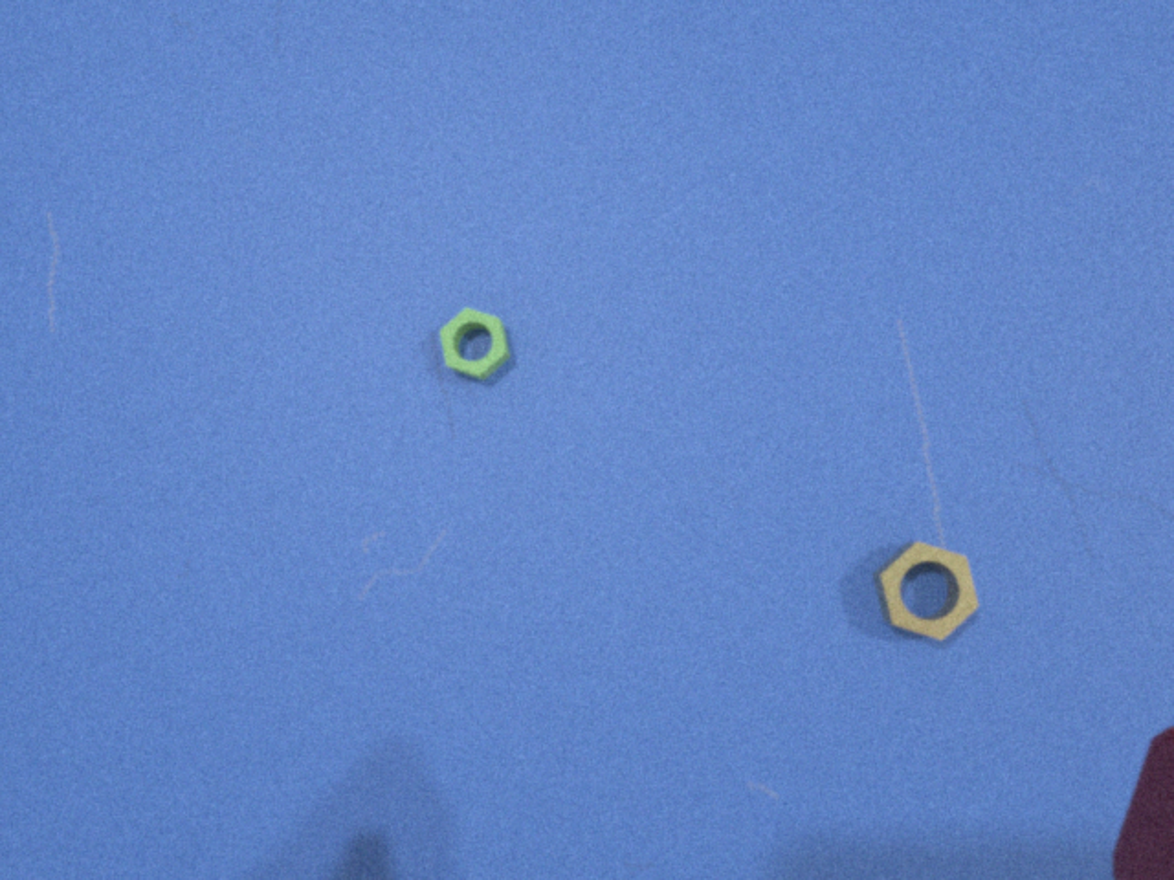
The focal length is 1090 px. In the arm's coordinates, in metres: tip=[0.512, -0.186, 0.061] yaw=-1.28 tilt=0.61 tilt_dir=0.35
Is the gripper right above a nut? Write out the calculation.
Nut: at (461, 329)
Going straight down, the gripper lands at: (570, 659)
Error right in the image ≈ -0.018 m
Error up in the image ≈ 0.052 m
Image right, in the arm's axes = (cos(yaw), sin(yaw)) = (cos(-1.28), sin(-1.28)) = (0.287, -0.958)
Image up, in the arm's axes = (-sin(yaw), cos(yaw)) = (0.958, 0.287)
Move = error right × image right + error up × image up = -0.018 × (0.287, -0.958) + 0.052 × (0.958, 0.287) = (0.045, 0.032) m
New position = tip + move = (0.512, -0.186) + (0.045, 0.032) = (0.557, -0.154) m
Length of the move = √(0.045² + 0.032²) = 0.055 m
Lined up (within 0.02 m)? 0.055 ≥ 0.02, so no
